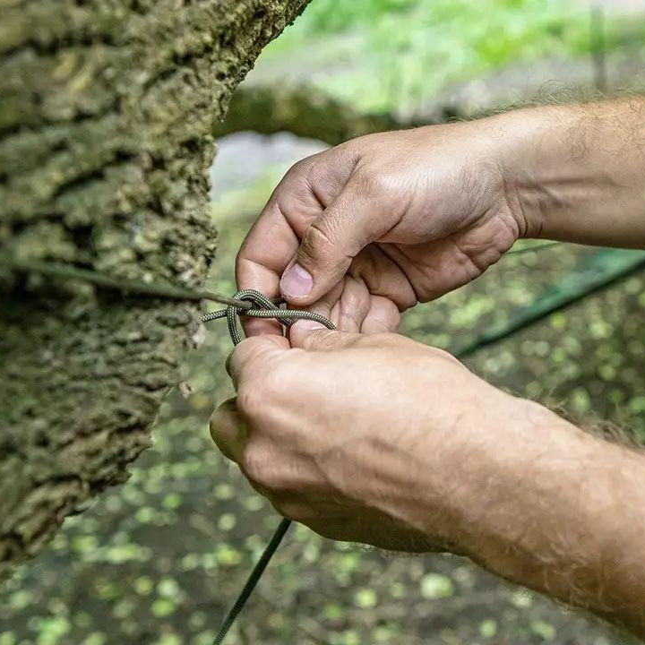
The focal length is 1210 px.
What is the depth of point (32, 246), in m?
0.326
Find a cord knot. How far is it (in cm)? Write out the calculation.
Position in the image: (262, 313)
Edge pixels: (206, 313), (335, 324)
Apparent size = √((335 − 206)² + (324 − 313)²) = 129 px
Real size ≈ 4.8 cm
Distance = focal length × real size ÷ apparent size = 1210 × 4.8 ÷ 129 = 45.0 cm
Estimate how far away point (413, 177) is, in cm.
47.9
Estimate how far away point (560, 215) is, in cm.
54.2
